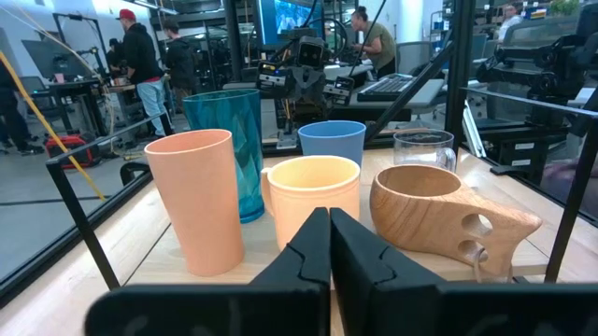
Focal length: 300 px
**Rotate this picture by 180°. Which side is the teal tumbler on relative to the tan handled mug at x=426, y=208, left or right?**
right

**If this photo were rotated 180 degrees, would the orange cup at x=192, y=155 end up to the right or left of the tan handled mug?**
right

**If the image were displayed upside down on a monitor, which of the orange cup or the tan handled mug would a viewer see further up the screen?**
the tan handled mug

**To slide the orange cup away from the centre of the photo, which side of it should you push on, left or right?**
right

